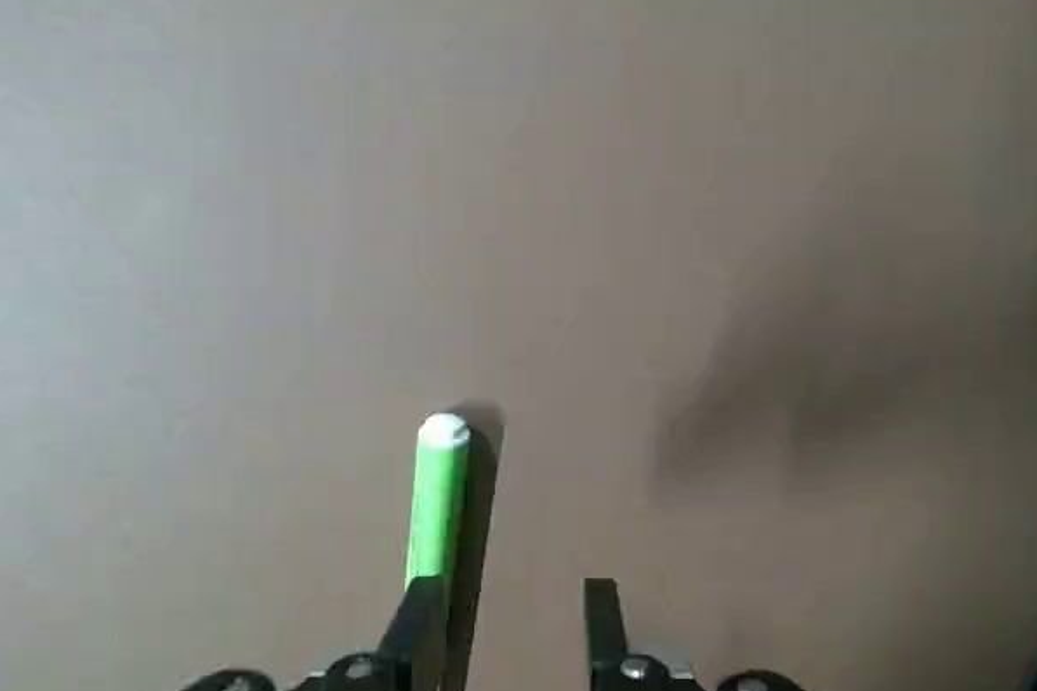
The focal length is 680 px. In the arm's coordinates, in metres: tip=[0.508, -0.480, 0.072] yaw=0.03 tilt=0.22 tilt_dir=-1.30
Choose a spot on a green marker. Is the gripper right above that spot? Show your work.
Green marker: pixel (438, 511)
Where the gripper would land: (515, 476)
Gap right in the image ≈ -0.024 m
Gap up in the image ≈ -0.005 m
Image right, in the arm's axes = (cos(yaw), sin(yaw)) = (cos(0.03), sin(0.03)) = (1.000, 0.030)
Image up, in the arm's axes = (-sin(yaw), cos(yaw)) = (-0.030, 1.000)
Move = gap right · image right + gap up · image up = -0.024 · (1.000, 0.030) + (-0.005) · (-0.030, 1.000) = (-0.024, -0.006) m
Goal = tip + move = (0.508, -0.480) + (-0.024, -0.006) = (0.484, -0.486) m
Distance to move = √((-0.024)² + (-0.006)²) = 0.025 m
Lined up (within 0.02 m)? 0.025 ≥ 0.02, so no
